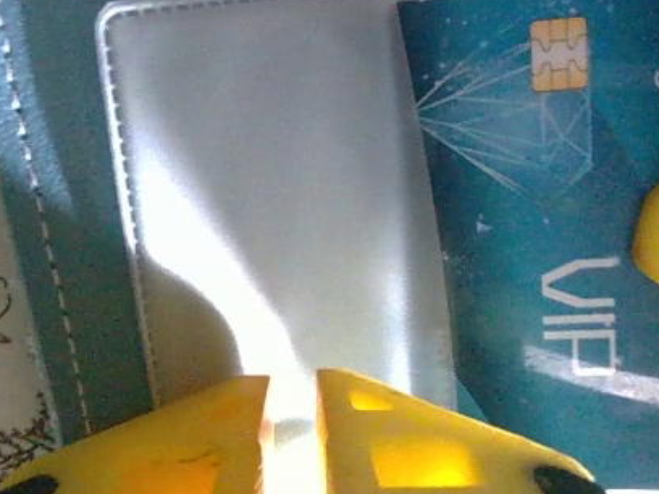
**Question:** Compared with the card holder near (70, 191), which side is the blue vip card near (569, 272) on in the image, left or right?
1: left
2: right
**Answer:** 2: right

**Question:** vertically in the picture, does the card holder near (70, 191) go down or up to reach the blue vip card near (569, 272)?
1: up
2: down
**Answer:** 2: down

